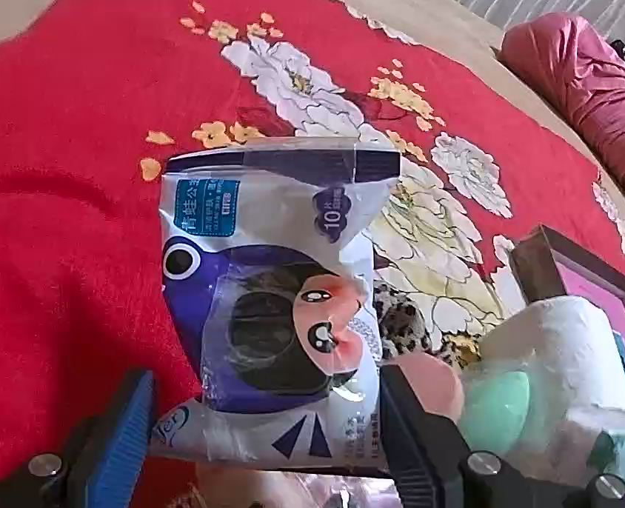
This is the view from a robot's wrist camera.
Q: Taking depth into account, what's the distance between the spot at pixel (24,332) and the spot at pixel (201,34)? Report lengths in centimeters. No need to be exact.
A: 33
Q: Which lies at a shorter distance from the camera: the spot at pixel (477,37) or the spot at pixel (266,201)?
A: spot at pixel (266,201)
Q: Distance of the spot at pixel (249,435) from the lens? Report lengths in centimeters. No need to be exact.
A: 10
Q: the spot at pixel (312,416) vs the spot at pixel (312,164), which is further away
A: spot at pixel (312,164)
